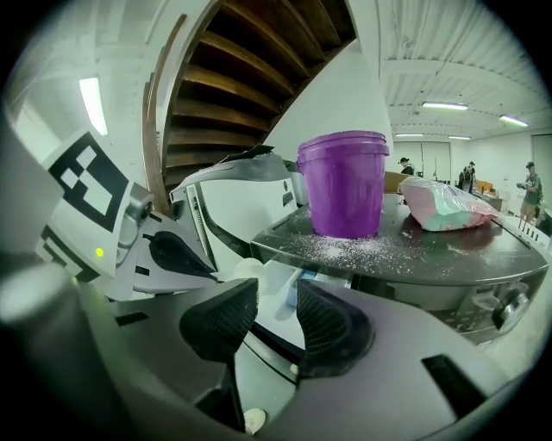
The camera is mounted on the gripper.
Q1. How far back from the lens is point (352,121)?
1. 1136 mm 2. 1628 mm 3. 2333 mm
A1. 1. 1136 mm

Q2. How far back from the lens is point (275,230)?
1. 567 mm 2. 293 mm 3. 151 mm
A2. 2. 293 mm

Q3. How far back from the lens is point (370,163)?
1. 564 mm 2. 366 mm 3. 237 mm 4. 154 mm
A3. 4. 154 mm

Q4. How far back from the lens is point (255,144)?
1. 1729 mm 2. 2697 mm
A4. 1. 1729 mm

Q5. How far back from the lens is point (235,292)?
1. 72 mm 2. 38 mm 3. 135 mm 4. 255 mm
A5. 1. 72 mm

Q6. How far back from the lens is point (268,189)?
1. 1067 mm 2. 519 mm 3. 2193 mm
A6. 2. 519 mm

